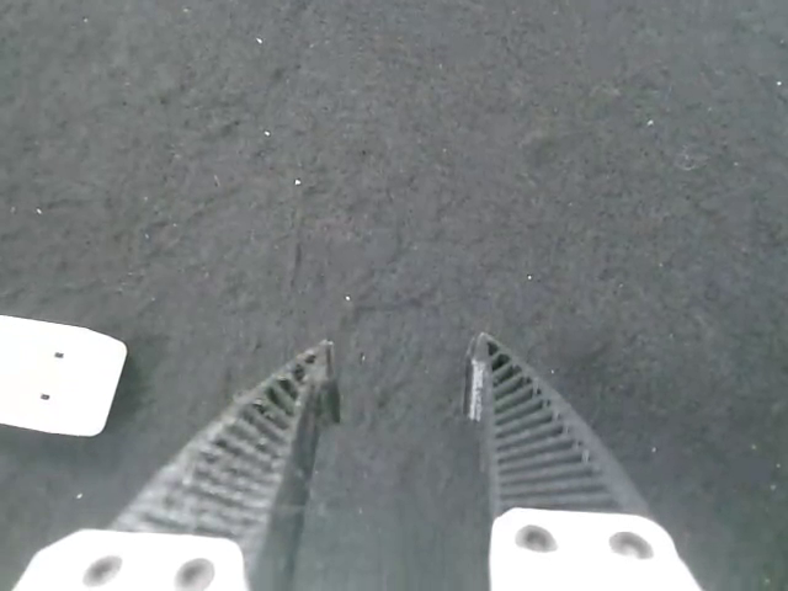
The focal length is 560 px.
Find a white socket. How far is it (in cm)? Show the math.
Pixel: (56, 376)
Opposite edges: (48, 433), (65, 326)
Span in pixels = √((65 - 48)² + (433 - 326)²) = 108 px
Actual span ≈ 2.9 cm
Distance = focal length × actual span / span in pixels = 560 × 2.9 / 108 = 15.0 cm
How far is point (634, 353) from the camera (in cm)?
16.6
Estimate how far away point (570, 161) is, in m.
0.186
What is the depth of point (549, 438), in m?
0.099
